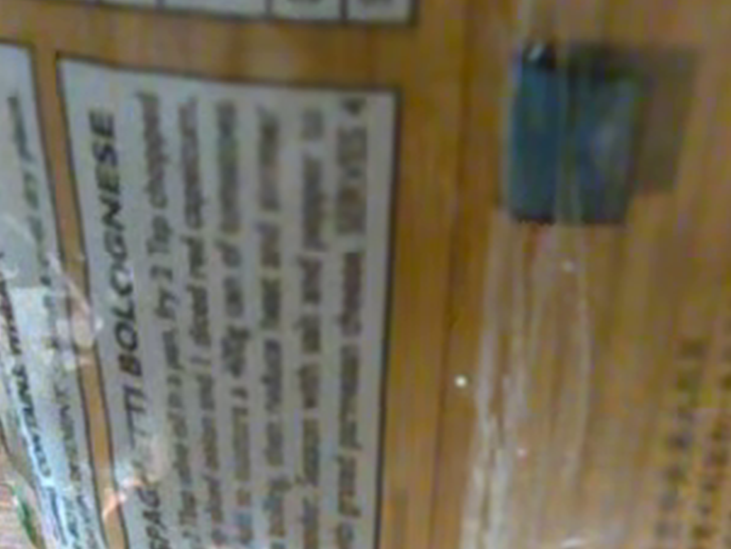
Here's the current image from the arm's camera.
the surface at (93, 190) distance from lens (centimeters) = 4.4
the surface at (550, 329) distance to camera (centimeters) = 4.3
viewer distance to the surface at (562, 261) (centimeters) = 4.2
